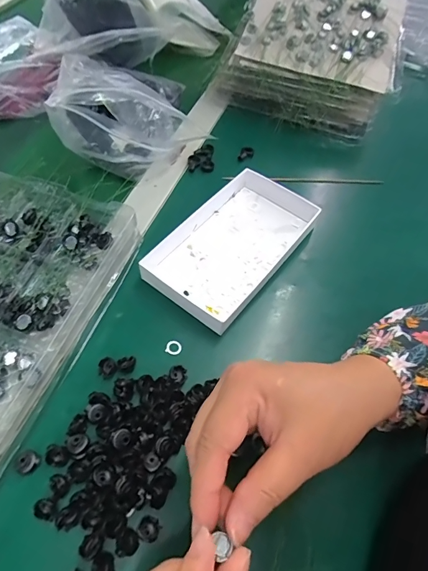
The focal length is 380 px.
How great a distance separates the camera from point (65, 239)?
361 mm

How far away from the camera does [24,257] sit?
355mm

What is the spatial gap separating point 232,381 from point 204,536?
0.070 metres

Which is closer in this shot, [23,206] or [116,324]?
[116,324]

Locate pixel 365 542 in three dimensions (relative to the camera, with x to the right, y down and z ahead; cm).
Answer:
(10.2, 17.3, 25.8)

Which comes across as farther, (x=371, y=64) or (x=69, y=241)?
(x=371, y=64)

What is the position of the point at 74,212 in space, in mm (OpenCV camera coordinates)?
(-140, -73, 384)

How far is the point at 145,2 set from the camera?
590mm

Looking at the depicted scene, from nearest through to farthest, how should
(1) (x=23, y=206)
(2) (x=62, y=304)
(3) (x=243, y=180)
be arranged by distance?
(2) (x=62, y=304) → (1) (x=23, y=206) → (3) (x=243, y=180)

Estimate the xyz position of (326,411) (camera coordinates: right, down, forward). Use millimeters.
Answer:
(58, 65, 197)

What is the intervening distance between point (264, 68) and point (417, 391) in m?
0.419

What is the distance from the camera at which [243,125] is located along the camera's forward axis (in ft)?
1.738

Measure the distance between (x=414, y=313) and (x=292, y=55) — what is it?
367 millimetres

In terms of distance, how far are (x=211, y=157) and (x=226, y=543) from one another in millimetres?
404

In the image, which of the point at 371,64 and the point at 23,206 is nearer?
the point at 23,206

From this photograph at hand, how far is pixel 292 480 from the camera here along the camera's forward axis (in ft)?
0.604

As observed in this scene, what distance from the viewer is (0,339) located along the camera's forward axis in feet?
1.035

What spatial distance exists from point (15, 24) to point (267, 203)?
50.7 cm

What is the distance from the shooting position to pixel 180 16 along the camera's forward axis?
57.0 centimetres

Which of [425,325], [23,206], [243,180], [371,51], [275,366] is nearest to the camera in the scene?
[275,366]

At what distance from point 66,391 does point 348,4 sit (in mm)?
586

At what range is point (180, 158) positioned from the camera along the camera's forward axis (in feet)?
1.563

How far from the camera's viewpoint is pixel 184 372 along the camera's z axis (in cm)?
32.4
